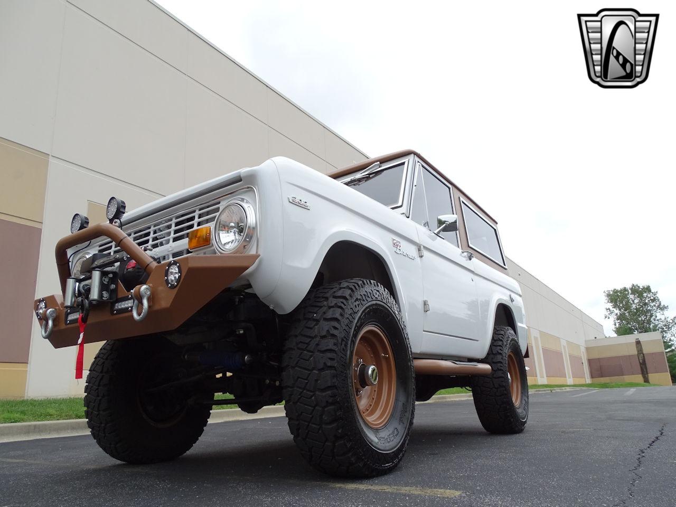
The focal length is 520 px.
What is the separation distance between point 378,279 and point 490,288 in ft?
7.17

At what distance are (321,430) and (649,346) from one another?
6969cm

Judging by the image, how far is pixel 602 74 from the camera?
25.4 feet

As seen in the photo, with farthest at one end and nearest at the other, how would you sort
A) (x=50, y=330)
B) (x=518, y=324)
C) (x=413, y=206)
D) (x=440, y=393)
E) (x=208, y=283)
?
(x=440, y=393) > (x=518, y=324) > (x=413, y=206) > (x=50, y=330) > (x=208, y=283)

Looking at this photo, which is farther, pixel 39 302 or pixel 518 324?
pixel 518 324

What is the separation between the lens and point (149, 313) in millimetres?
2361

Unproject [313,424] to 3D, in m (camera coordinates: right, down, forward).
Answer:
(-0.11, 0.80, 2.43)

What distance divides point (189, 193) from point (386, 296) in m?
1.27

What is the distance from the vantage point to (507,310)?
5.88 meters

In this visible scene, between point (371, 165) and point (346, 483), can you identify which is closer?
point (346, 483)

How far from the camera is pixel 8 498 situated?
8.01 ft

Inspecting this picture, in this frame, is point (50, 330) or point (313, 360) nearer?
point (313, 360)

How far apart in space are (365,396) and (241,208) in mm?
1327

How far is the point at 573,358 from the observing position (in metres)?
55.0

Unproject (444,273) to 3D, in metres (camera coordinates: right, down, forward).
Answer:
(0.89, 0.17, 4.34)

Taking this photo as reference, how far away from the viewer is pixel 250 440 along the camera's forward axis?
16.8ft

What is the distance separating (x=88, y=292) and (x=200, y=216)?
699 mm

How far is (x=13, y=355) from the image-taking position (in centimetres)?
877

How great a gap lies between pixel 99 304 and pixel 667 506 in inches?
106

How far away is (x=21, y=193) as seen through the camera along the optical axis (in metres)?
9.48

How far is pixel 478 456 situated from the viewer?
3500 millimetres

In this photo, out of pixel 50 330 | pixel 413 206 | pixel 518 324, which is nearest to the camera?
pixel 50 330

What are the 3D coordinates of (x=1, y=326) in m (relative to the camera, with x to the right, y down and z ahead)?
(-5.62, 1.22, 8.66)
